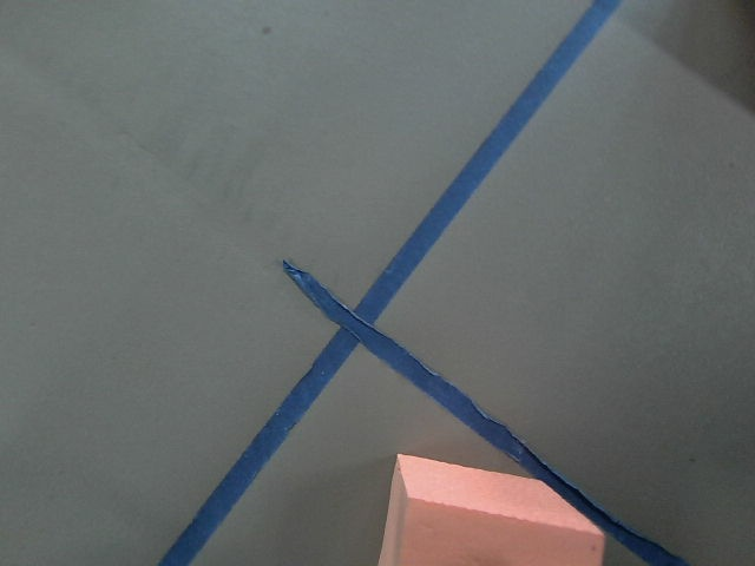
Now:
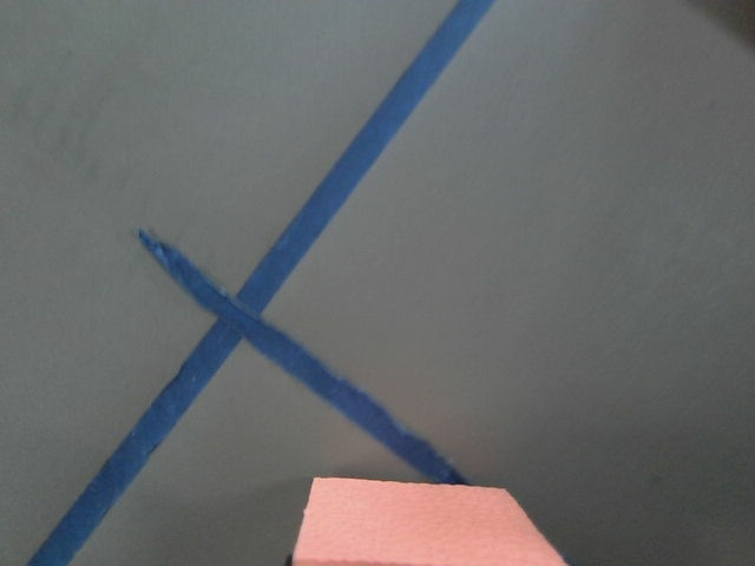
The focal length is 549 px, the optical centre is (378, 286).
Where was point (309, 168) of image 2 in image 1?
[410, 212]
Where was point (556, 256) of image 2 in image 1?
[604, 281]
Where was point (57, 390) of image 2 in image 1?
[221, 380]
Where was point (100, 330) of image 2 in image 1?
[253, 335]
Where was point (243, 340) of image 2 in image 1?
[360, 343]
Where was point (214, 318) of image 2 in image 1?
[338, 327]
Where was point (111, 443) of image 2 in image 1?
[261, 421]
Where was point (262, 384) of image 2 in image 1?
[374, 378]
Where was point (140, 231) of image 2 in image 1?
[284, 260]
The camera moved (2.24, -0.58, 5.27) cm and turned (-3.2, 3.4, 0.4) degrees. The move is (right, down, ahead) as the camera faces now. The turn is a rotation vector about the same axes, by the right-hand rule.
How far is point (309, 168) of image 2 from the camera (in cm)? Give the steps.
In image 1: (410, 212)
Lens distortion: small
Without the rotation = (410, 212) rotated by (3.2, -3.4, -0.4) degrees = (377, 181)
Disparity in x = 377 − 309 = 68 px
Pixels from centre = 377 − 378 = -1 px
Depth = (focal length × move right − pixels from centre × move ahead) ÷ disparity = (549 × 2.24 − (-1) × 5.27) ÷ 68 = (1229.76 − (-5.27)) ÷ 68 = 1235.03 ÷ 68 = 18.2 cm
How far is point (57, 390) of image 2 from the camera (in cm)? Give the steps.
In image 1: (221, 380)
Lens distortion: small
Without the rotation = (221, 380) rotated by (3.2, -3.4, -0.4) degrees = (187, 351)
Disparity in x = 187 − 57 = 130 px
Pixels from centre = 187 − 378 = -191 px
Depth = (focal length × move right − pixels from centre × move ahead) ÷ disparity = (549 × 2.24 − (-191) × 5.27) ÷ 130 = (1229.76 − (-1006.57)) ÷ 130 = 2236.33 ÷ 130 = 17.2 cm
